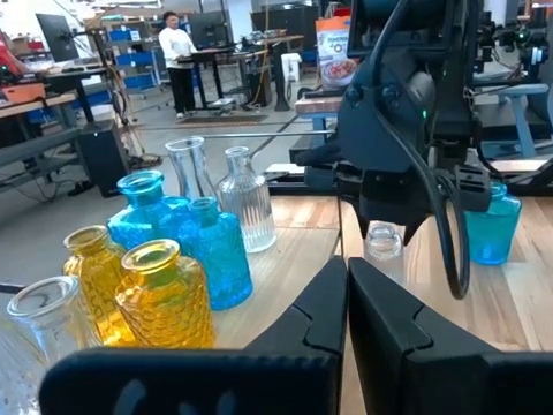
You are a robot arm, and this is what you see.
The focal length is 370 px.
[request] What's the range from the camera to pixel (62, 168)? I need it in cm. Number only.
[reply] 400.6
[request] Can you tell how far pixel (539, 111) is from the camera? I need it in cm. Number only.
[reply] 179.3
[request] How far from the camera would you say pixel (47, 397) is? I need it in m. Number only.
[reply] 0.037
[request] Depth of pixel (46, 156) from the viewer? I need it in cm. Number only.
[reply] 390.6
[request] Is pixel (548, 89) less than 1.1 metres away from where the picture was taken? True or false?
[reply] false
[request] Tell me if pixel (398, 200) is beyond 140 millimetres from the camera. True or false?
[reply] true
